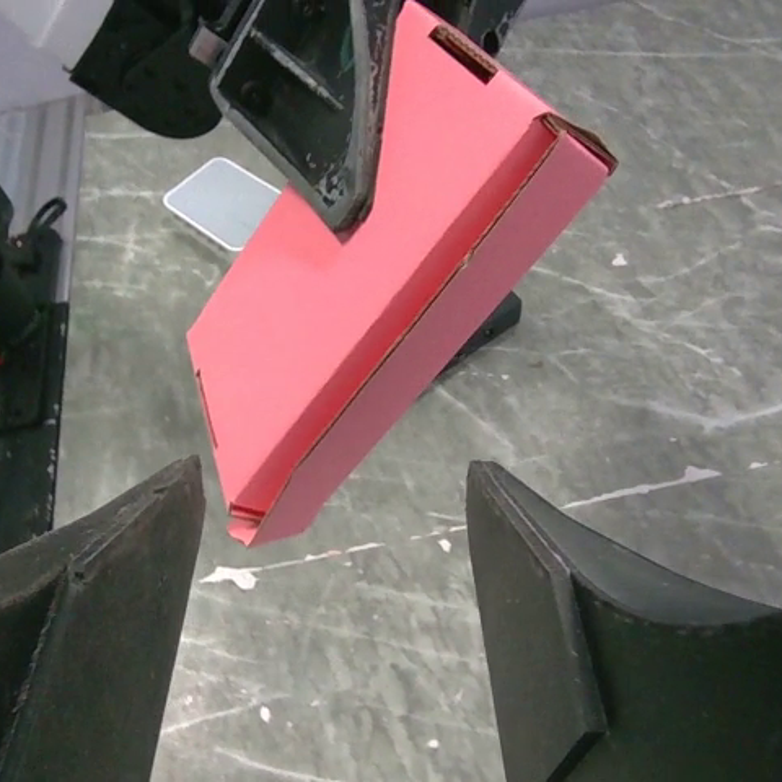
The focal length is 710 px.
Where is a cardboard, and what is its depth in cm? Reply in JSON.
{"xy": [338, 318], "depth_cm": 17.5}
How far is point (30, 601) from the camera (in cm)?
7.6
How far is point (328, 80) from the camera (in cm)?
20.0
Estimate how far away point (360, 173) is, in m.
0.179
